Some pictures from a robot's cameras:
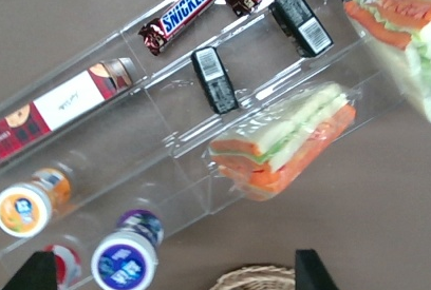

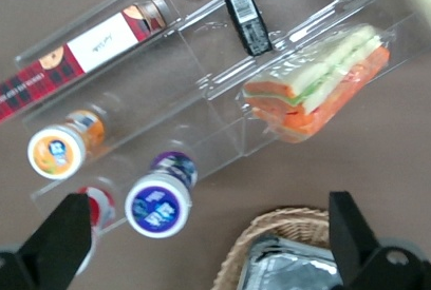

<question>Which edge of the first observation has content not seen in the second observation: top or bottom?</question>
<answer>Top</answer>
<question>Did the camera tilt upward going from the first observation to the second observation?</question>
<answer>No</answer>
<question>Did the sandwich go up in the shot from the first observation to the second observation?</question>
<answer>Yes</answer>
